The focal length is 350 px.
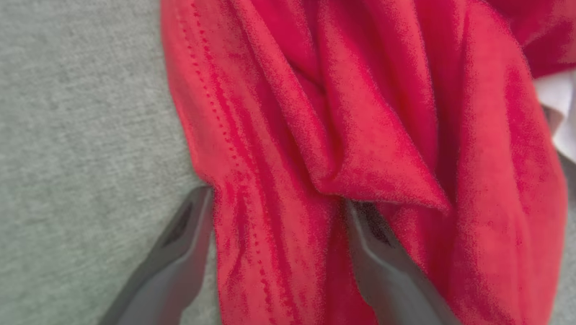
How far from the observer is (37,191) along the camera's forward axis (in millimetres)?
86

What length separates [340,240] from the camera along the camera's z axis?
0.322ft

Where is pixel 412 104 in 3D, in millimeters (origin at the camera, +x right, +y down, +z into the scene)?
(31, -15, 90)

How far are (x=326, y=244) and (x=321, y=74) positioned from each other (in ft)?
0.15

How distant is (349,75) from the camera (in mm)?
93

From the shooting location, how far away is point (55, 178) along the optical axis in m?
0.09

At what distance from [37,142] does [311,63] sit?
74mm

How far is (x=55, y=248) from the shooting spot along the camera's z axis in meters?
0.08

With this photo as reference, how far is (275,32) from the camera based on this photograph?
103 millimetres

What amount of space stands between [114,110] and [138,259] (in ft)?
0.13

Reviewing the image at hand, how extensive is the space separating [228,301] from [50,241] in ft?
0.15

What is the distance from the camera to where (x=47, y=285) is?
0.08 m

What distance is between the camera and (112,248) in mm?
86

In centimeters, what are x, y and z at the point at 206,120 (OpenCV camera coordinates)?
(-2.2, -1.1, 9.7)

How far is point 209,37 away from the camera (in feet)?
0.34

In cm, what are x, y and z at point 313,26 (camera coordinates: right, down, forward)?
(0.7, -3.8, 10.1)

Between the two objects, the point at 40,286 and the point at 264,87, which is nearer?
the point at 40,286

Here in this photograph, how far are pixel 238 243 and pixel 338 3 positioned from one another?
0.07 m
